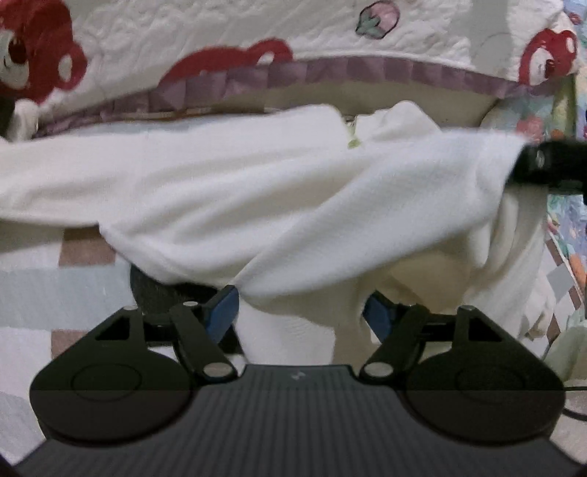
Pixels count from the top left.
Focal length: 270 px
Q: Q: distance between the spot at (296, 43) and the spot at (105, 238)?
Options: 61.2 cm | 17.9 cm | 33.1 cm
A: 33.1 cm
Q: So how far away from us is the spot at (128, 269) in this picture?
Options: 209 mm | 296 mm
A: 209 mm
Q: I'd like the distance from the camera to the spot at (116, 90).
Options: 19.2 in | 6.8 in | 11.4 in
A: 11.4 in
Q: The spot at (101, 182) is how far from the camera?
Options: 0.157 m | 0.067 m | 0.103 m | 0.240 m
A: 0.240 m
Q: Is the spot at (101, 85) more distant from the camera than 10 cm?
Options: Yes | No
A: Yes
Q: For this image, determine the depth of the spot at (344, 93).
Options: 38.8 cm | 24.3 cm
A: 38.8 cm
